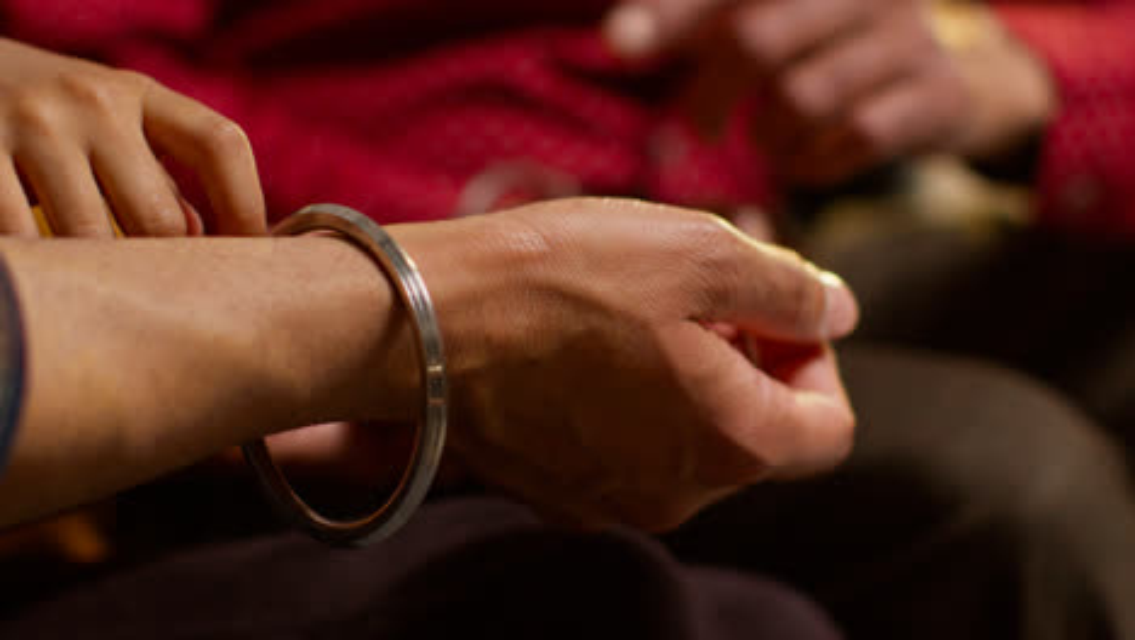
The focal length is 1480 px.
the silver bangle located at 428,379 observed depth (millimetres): 347
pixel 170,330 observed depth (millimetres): 323
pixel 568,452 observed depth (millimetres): 395
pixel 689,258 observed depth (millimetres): 380
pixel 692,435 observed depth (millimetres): 395
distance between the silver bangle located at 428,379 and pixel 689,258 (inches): 3.1
